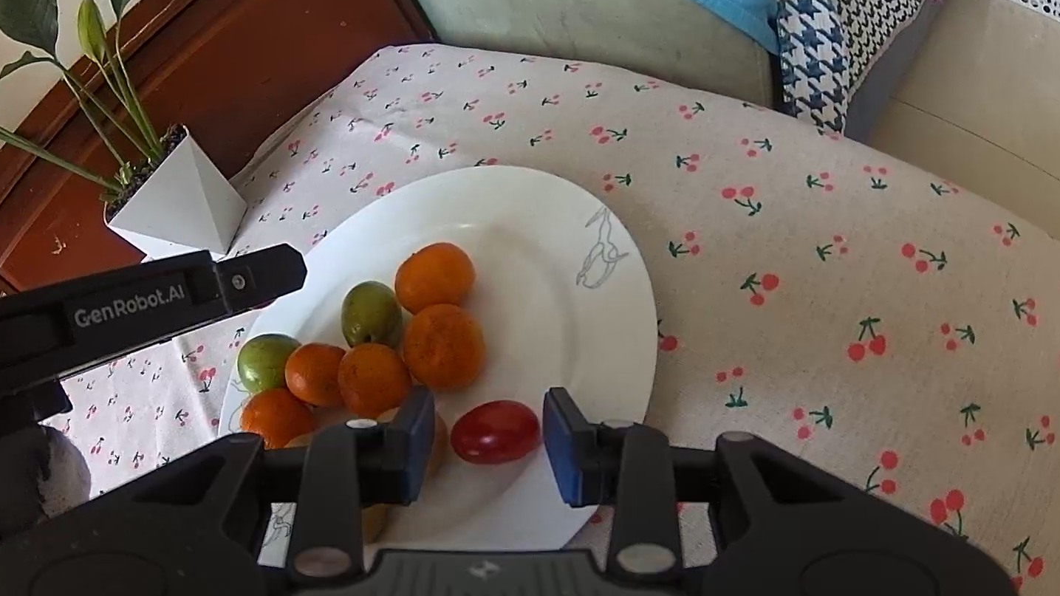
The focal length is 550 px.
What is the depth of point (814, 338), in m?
0.159
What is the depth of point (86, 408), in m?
0.341
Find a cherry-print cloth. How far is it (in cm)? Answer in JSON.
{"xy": [849, 309], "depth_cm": 15.7}
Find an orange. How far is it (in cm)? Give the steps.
Pixel: (439, 275)
Endpoints: (394, 284), (473, 268)
Size in pixels = sqrt((473 - 394)^2 + (284 - 268)^2) = 81 px
Real size ≈ 3.2 cm
Depth = focal length * real size / size in pixels = 550 * 3.2 / 81 = 21.7 cm
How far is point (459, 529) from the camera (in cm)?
16.6
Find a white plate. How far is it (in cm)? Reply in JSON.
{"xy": [562, 302], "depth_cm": 20.3}
